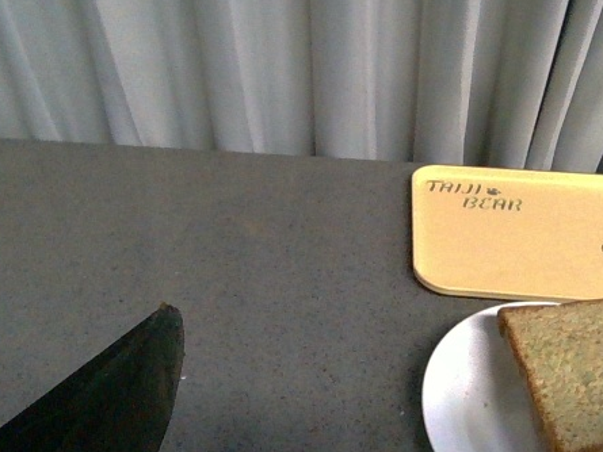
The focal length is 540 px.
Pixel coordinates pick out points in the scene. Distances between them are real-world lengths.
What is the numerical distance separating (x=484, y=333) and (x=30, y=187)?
54.6cm

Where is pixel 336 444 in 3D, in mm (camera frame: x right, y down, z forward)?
(23, 142, 353)

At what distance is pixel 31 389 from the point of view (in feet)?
1.33

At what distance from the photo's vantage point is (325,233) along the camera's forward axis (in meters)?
0.56

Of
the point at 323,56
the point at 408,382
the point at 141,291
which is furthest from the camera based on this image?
the point at 323,56

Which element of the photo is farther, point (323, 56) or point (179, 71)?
point (179, 71)

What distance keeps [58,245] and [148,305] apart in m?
0.14

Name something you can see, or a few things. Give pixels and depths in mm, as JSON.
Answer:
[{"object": "curtain", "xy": [320, 16], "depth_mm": 592}]

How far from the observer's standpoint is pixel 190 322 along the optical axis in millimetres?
455

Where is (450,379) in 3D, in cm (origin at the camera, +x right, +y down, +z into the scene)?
(10.1, 10.4, 36.0)

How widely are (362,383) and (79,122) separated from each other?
54.4 cm

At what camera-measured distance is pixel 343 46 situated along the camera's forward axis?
59.8cm

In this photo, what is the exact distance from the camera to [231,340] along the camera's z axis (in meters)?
0.44

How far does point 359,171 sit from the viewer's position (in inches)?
26.72

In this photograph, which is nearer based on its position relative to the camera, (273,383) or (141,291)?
(273,383)

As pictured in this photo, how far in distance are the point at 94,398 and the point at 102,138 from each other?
28.65 inches

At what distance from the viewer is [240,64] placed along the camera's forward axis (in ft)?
2.06

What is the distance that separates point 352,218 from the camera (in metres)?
0.58
